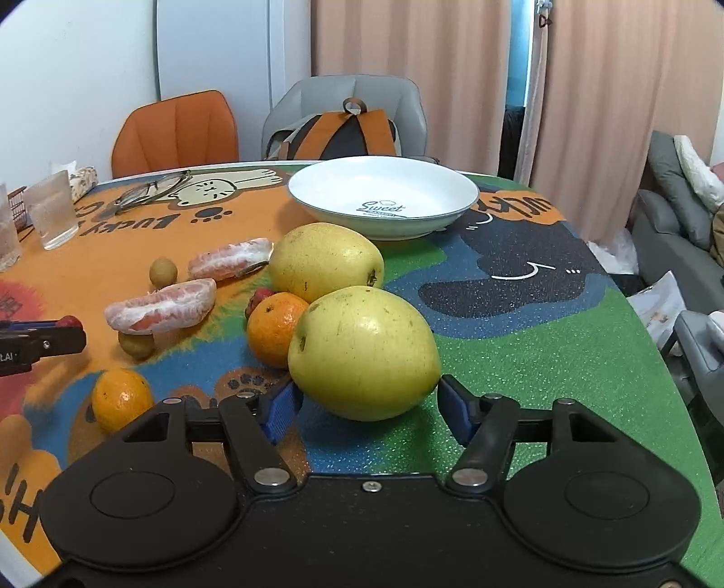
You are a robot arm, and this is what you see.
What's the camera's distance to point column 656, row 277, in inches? 49.3 inches
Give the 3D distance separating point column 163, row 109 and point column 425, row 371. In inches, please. 50.4 inches
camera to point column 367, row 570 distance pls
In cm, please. 3.5 centimeters
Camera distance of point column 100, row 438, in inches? 5.4 inches
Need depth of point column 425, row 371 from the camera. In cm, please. 12.2 centimeters
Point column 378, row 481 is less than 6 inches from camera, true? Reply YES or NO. YES
